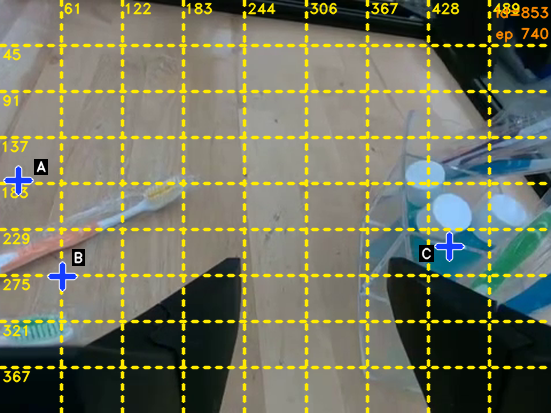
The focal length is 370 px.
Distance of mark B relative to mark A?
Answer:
About 92 mm.
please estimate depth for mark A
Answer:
I'd estimate 271 mm.
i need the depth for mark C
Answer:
Maybe 215 mm.
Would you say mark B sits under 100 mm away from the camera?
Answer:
no
